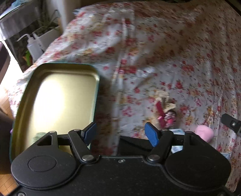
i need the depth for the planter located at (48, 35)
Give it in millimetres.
371 mm
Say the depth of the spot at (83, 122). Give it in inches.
9.1 in
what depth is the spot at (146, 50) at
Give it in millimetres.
275 mm
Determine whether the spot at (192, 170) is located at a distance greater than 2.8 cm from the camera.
Yes
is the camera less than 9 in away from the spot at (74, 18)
No
